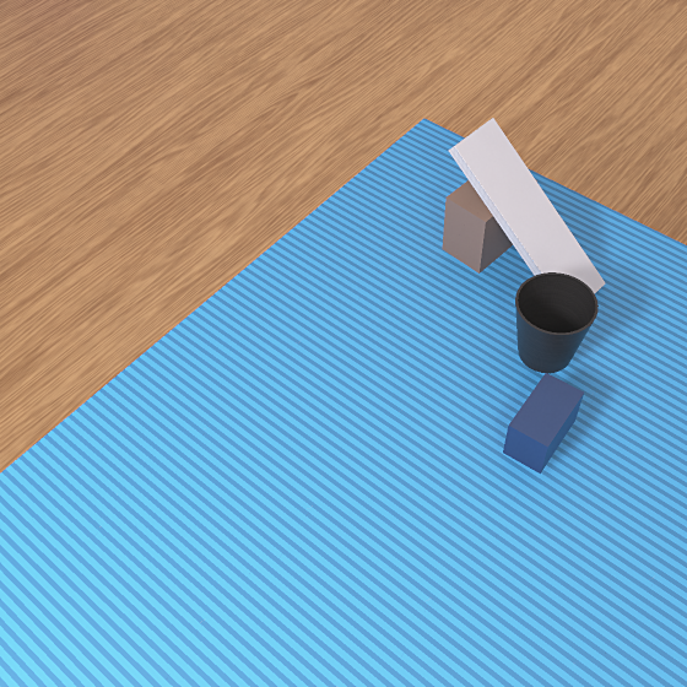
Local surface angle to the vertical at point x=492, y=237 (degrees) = 0
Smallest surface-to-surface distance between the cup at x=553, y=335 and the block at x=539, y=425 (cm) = 3.2
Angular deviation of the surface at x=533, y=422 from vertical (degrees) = 90
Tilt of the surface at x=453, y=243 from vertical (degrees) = 0
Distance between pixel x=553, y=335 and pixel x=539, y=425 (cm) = 10.2
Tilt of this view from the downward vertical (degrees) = 37
